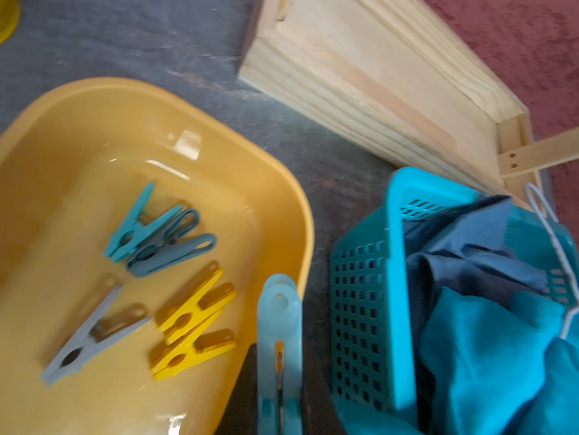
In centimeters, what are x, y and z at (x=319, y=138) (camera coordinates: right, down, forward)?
(3.3, -8.5, 28.1)

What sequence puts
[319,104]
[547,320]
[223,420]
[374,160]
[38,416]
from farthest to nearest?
[374,160] > [319,104] > [547,320] > [38,416] > [223,420]

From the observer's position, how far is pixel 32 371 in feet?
0.425

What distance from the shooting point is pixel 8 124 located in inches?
5.72

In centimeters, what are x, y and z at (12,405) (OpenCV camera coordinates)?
(-14.8, 9.4, 12.4)

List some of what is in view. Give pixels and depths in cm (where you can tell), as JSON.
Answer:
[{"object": "grey-blue pin", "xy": [174, 254], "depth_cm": 16.3}, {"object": "grey pin", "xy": [88, 343], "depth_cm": 13.7}, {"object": "pale teal pin", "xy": [279, 330]}]

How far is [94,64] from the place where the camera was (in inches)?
7.02

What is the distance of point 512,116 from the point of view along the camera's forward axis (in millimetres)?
525

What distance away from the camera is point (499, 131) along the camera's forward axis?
0.538 meters

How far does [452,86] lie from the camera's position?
473 mm

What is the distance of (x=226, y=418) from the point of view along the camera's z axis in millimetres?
61

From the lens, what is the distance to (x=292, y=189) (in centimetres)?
16.9

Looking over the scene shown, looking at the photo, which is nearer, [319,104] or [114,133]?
[114,133]

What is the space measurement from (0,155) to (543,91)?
2.775 ft

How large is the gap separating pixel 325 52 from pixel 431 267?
0.264 metres

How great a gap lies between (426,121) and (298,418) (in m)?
0.439

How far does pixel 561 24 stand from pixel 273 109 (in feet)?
1.804

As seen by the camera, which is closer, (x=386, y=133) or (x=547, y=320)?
(x=547, y=320)
